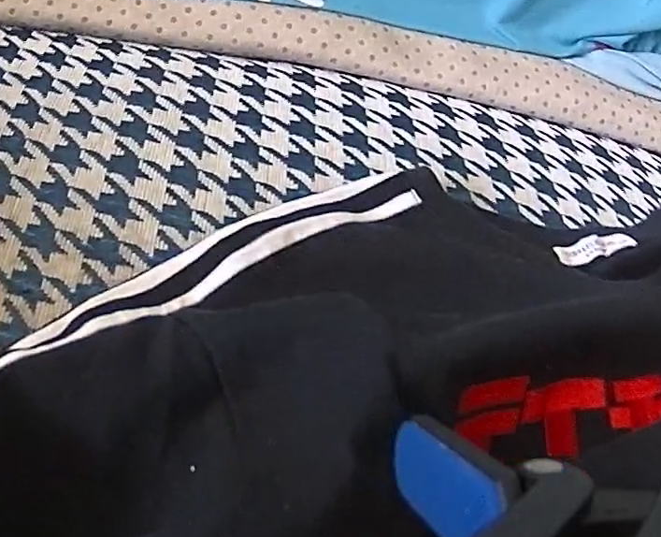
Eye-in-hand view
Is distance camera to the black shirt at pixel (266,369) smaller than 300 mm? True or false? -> True.
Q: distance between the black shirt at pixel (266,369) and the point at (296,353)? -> Looks like 10 mm.
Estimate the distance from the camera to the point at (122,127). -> Estimated at 283 mm.
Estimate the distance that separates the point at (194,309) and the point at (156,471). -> I get 52 mm.
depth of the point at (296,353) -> Roughly 199 mm.
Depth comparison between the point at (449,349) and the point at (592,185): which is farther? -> The point at (592,185) lies farther out.
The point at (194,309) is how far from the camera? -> I'd estimate 210 mm.
